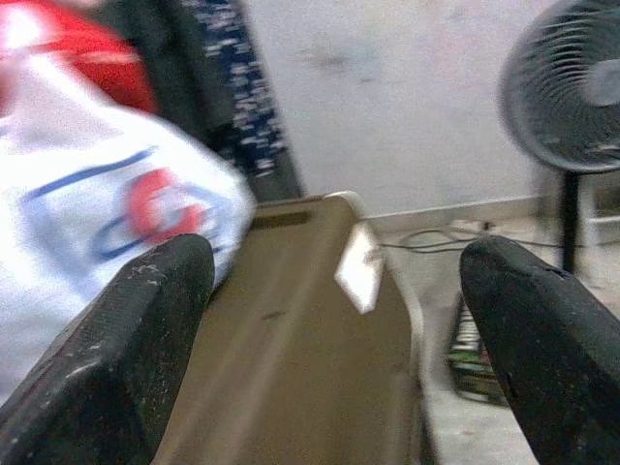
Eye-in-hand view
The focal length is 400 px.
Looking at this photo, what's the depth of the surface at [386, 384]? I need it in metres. 0.352 m
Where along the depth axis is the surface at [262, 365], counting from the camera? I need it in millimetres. 255 mm
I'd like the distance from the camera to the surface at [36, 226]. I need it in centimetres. 25.2 cm
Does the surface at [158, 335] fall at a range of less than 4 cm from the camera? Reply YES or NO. NO
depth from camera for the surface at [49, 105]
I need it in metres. 0.263 m
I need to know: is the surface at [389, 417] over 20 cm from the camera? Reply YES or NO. YES
